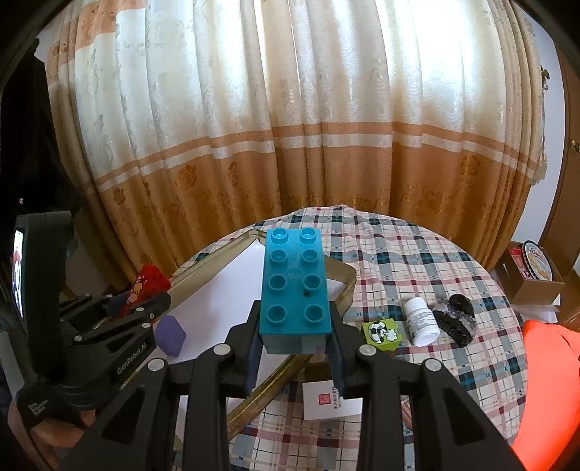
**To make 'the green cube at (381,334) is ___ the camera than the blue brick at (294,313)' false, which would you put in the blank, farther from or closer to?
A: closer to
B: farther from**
A

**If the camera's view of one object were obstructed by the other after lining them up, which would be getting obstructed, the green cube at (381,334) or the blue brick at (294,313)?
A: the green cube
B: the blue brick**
A

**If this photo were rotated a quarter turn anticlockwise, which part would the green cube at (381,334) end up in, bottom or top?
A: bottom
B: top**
B

